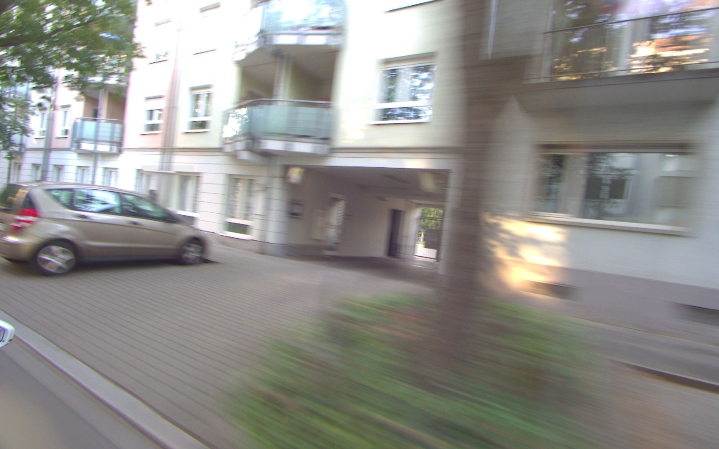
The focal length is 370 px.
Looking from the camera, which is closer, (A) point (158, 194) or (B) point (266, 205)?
(B) point (266, 205)

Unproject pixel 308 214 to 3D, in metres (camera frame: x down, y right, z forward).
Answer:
(-0.67, -1.81, 12.67)

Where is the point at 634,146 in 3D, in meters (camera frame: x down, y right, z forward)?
(-0.37, 1.20, 1.62)

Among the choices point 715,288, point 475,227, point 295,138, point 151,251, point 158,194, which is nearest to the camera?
point 475,227

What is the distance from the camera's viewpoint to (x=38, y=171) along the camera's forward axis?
71.0 feet

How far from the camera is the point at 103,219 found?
22.5ft

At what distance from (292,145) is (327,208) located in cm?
376

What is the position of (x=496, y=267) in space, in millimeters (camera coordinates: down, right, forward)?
(185, 781, 2136)

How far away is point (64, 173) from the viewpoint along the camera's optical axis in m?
19.0

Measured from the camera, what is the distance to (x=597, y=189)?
12.5 metres

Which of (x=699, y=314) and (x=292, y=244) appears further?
(x=292, y=244)

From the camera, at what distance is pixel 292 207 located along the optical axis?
11907 mm

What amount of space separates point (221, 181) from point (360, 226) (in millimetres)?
5783

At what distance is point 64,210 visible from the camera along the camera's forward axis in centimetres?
642

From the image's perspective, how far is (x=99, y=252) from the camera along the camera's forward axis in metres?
6.84

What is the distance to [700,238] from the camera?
6.13 metres

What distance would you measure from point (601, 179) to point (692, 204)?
6846mm

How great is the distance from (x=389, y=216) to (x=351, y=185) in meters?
3.66

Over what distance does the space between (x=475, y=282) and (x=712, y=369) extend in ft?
15.9

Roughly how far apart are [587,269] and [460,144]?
6.11m

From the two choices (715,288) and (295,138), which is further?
(295,138)

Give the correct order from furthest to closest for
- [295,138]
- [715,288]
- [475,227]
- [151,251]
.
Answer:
[295,138], [151,251], [715,288], [475,227]

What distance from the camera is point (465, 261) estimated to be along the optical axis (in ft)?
6.98
